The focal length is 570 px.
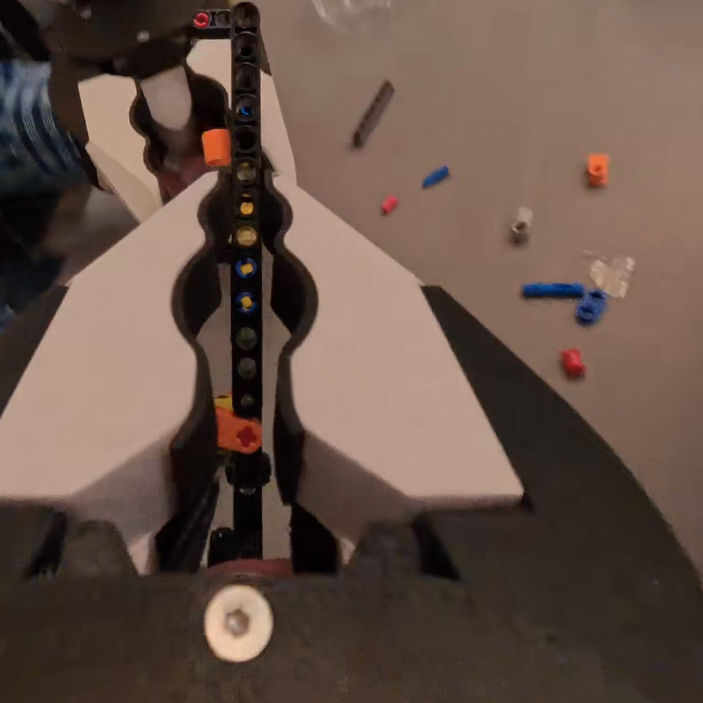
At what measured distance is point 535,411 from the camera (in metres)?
0.083

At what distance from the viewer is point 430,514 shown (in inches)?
2.76

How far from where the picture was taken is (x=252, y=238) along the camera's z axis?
12.8cm

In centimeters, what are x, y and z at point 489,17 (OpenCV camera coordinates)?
(9.4, -23.2, 37.7)

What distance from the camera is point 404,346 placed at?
0.289 ft

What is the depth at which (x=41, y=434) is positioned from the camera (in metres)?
0.067

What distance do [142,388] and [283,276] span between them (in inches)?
1.44

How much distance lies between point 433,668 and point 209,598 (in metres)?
0.019

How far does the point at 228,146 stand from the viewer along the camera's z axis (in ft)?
0.446

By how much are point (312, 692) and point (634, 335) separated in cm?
23.7

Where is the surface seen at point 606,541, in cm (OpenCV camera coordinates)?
(2.5, 1.8, 7.1)

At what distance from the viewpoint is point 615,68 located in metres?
0.320

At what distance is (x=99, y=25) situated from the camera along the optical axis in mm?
228

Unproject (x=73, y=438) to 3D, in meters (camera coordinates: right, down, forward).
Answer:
(-0.034, 0.010, 0.068)

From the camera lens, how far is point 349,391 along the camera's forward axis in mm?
80
